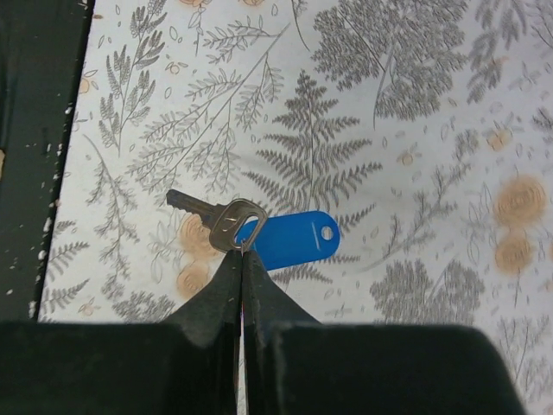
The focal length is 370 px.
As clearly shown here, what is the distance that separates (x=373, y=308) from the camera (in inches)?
12.04

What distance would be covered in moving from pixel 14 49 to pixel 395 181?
0.29 m

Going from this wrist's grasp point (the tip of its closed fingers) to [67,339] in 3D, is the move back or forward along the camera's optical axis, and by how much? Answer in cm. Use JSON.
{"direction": "back", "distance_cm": 11.7}

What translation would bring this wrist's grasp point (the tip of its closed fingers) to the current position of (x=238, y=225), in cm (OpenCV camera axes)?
(-0.2, -1.3, 0.6)

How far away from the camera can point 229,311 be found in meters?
0.09

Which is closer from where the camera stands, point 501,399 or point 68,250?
point 501,399

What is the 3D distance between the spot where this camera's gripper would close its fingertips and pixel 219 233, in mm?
16

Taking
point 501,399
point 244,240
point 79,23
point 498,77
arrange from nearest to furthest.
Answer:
point 501,399 → point 244,240 → point 79,23 → point 498,77

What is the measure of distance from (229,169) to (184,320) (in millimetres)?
204

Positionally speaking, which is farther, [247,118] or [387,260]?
[387,260]

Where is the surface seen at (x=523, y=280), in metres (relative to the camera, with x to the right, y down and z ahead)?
(0.194, 0.058, 0.310)

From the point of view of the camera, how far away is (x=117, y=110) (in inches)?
10.19

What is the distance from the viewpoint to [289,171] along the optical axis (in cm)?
27.8

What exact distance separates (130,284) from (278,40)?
0.699ft

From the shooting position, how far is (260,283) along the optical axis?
0.10m

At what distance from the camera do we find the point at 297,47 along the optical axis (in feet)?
0.85

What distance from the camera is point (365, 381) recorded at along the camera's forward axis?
0.03 metres

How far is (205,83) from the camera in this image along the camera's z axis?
0.26m

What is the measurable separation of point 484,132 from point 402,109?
2.49 inches

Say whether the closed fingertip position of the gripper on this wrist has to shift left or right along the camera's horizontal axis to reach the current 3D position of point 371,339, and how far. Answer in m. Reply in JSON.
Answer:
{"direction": "right", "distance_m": 0.022}

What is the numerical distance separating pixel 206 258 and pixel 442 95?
0.21m

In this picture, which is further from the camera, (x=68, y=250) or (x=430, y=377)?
(x=68, y=250)

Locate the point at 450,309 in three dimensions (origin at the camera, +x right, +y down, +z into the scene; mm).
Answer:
(139, 83, 311)

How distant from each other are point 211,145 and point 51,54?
127 millimetres

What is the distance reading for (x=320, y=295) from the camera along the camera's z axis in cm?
30.0

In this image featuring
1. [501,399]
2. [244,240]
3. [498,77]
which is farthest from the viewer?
[498,77]

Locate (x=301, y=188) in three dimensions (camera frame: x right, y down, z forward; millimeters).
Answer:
(18, -14, 281)
